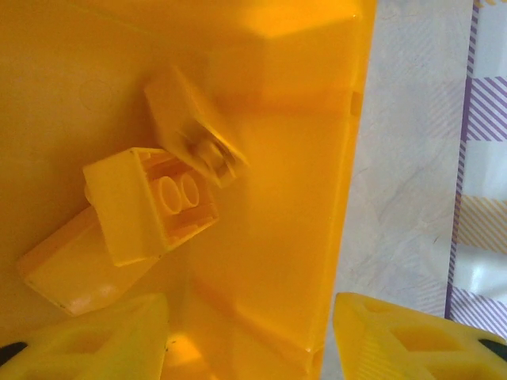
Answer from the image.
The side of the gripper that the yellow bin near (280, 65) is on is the right.
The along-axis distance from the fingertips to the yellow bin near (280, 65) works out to 2.1 in.
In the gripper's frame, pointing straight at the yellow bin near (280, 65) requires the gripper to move up.
